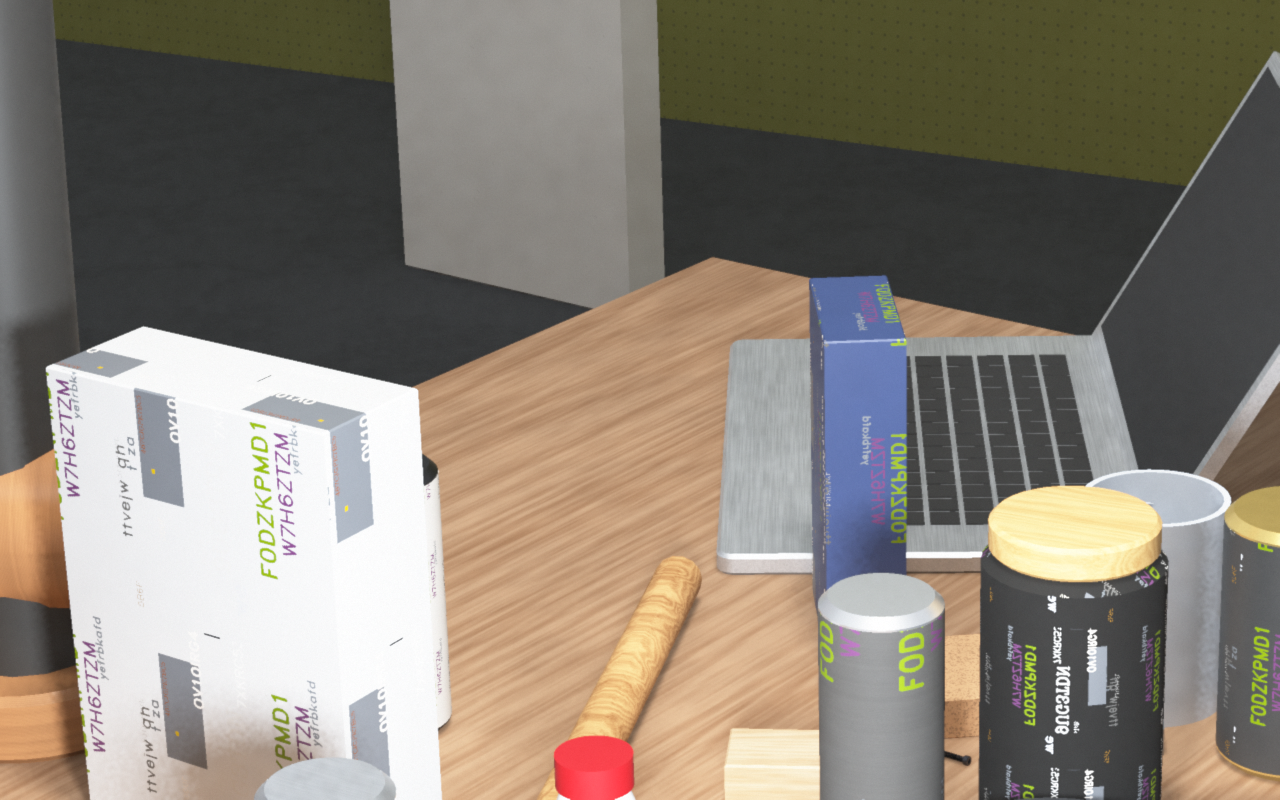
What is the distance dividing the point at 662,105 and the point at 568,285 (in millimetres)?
896

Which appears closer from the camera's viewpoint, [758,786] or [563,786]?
[563,786]

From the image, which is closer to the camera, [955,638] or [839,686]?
[839,686]

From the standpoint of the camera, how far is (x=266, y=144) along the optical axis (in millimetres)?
4845

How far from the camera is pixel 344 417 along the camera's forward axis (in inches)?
51.00

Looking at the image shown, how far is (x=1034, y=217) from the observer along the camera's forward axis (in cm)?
438.3

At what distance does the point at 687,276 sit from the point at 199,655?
82.9 cm

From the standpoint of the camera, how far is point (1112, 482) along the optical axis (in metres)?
1.514

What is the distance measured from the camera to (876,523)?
152.9 cm

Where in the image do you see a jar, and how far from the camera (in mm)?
(1072,647), 1321 mm

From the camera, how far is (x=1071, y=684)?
132.7 cm

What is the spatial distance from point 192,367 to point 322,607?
12.6 cm

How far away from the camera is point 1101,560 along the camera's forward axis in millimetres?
1310

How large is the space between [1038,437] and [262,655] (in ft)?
2.012

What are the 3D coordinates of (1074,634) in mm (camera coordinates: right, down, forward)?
(181, 98, 1318)

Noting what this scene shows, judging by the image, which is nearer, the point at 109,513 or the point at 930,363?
the point at 109,513

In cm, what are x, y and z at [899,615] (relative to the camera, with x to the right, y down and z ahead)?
(10.7, 8.9, 129.8)

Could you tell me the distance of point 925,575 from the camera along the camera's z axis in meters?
1.663
